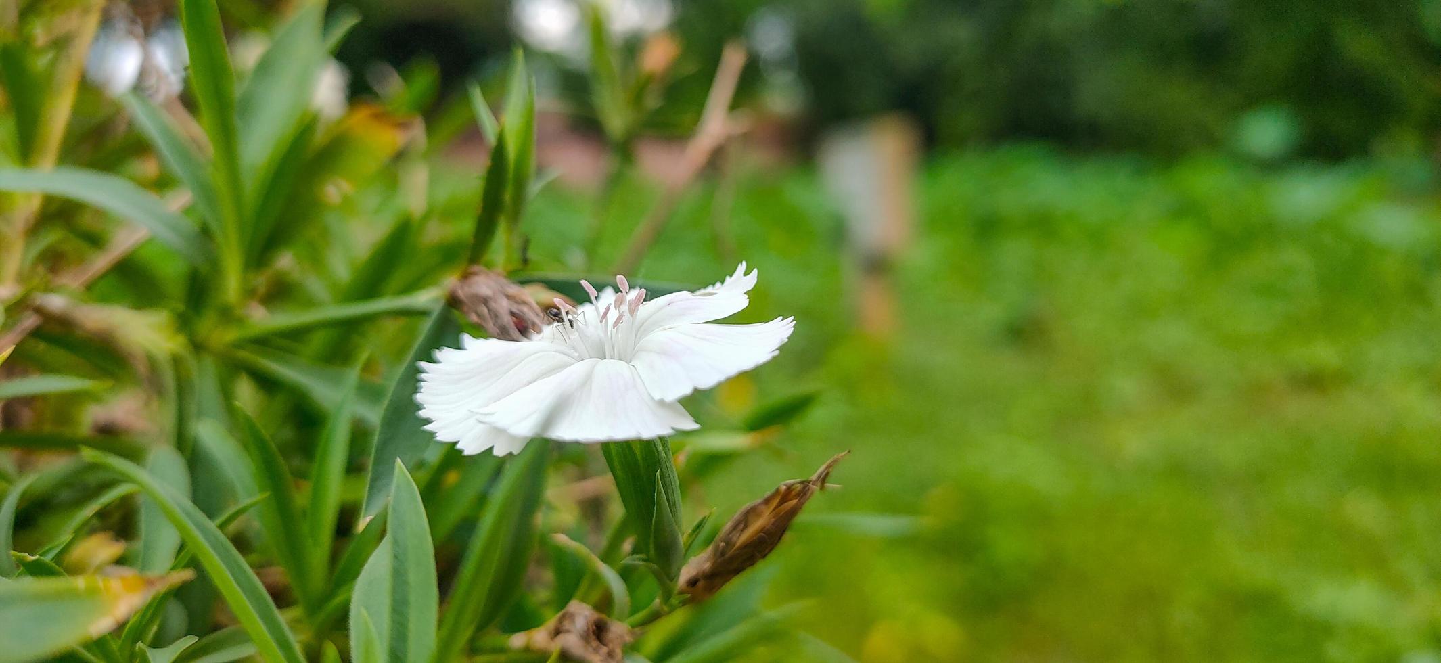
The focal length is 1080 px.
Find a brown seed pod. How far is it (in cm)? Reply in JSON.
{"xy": [751, 535], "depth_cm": 9.7}
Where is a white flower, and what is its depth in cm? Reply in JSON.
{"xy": [597, 369], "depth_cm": 9.5}
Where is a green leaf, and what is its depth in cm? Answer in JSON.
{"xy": [406, 414], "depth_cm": 11.7}
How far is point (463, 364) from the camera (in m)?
0.100
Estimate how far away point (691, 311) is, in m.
0.104
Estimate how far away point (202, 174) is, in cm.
15.5
